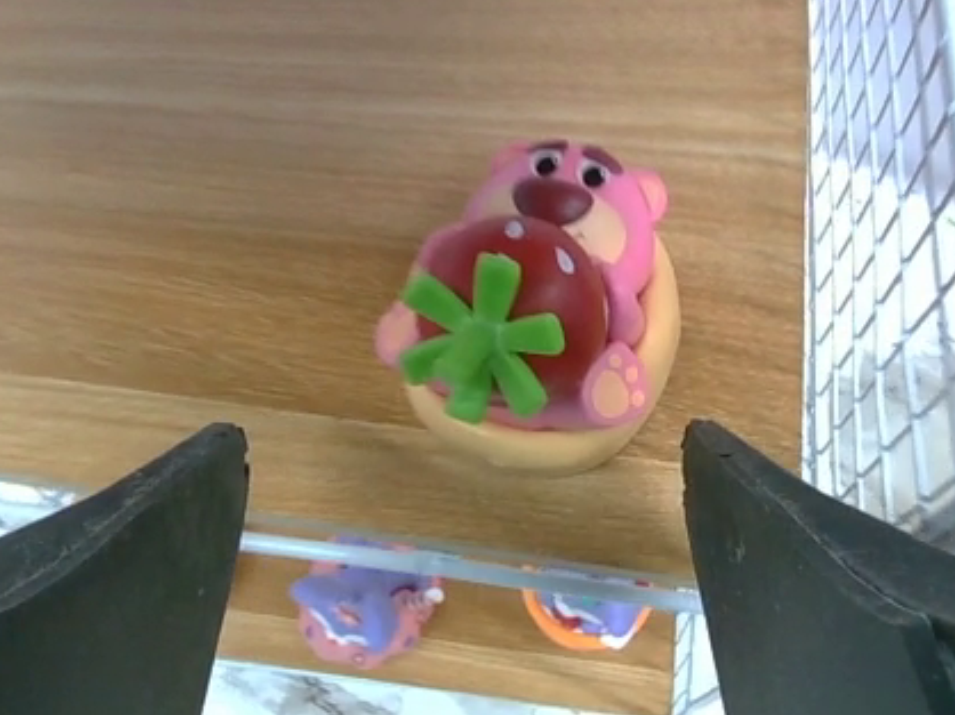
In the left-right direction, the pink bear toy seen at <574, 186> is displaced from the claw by 0.020 m to the right.
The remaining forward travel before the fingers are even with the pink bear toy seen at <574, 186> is 0.040 m.
